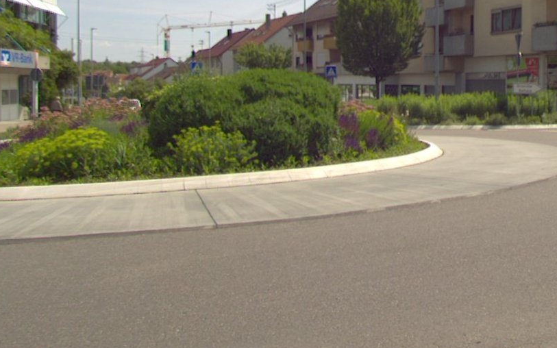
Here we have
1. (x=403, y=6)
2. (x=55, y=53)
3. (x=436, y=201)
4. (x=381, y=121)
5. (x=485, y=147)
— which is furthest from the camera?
(x=55, y=53)

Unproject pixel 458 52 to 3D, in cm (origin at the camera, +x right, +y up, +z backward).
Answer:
(1065, 692, -3893)

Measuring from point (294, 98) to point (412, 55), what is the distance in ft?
93.0

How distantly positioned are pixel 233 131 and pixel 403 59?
29.1 m

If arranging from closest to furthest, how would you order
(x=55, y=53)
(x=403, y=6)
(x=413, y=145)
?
1. (x=413, y=145)
2. (x=403, y=6)
3. (x=55, y=53)

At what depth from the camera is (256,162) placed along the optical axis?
461 inches

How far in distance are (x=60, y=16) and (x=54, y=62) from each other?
10399mm

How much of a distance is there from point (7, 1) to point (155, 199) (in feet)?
137

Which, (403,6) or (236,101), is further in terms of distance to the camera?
(403,6)

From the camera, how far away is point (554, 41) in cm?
3051

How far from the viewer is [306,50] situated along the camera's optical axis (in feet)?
222

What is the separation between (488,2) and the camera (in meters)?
36.8

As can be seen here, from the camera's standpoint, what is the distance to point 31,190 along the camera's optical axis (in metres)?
10.8

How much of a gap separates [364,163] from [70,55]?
43706 mm

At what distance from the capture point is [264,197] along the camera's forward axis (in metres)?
9.59

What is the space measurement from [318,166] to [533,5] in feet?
83.8

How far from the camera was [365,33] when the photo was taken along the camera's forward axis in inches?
1497

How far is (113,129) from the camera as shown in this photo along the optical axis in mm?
12917

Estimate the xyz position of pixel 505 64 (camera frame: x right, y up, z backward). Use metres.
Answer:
(12.68, 5.86, -36.52)

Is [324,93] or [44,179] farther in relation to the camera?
[324,93]

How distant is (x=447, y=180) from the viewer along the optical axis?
1058 cm

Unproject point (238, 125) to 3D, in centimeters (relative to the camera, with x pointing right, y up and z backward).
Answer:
(-67, 85, -1226)

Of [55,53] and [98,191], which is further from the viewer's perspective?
[55,53]
